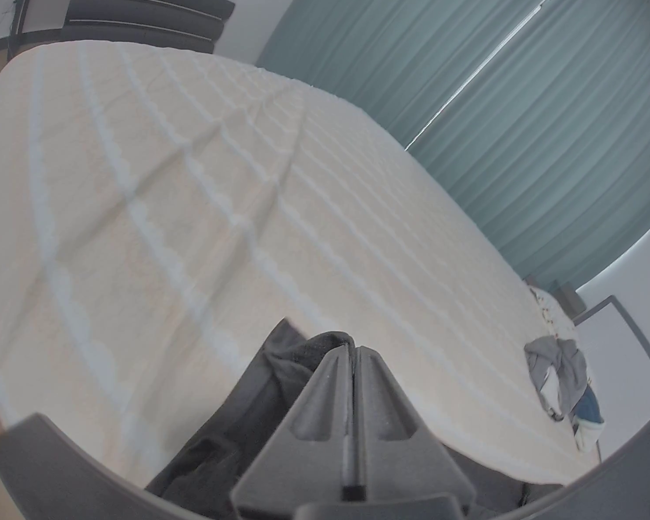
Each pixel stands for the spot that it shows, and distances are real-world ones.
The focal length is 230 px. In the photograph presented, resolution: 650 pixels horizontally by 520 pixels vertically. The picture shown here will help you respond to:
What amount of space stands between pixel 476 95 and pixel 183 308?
172.8 centimetres

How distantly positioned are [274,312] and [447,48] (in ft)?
5.818

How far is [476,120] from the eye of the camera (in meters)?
1.092

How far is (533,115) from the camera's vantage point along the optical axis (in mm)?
886

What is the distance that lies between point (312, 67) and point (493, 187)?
64.87 inches

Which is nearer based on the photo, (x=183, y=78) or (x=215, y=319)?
(x=215, y=319)

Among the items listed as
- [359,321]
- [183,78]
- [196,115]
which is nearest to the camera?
[359,321]

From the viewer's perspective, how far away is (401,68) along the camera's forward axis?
1156 millimetres

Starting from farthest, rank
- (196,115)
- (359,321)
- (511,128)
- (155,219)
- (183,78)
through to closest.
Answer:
(511,128)
(183,78)
(196,115)
(359,321)
(155,219)

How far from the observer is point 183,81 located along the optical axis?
0.290 m

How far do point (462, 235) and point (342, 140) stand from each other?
0.525 m

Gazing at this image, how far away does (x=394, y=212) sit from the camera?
451mm

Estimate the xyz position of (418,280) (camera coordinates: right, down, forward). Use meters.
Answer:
(0.148, 0.034, 0.346)

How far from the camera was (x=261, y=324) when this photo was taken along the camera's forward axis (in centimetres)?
17.4

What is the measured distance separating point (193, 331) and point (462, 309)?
42.0cm

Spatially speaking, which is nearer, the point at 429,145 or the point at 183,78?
the point at 183,78

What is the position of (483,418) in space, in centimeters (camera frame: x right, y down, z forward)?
(21.0, 22.8, 23.6)

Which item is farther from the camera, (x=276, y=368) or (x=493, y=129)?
(x=493, y=129)

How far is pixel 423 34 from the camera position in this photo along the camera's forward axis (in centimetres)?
96.5

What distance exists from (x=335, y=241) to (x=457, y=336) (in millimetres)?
246

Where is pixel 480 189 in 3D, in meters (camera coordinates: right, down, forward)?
(1.042, -0.462, 1.266)

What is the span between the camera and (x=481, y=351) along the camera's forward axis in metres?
0.332

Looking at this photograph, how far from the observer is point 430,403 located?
0.696 ft
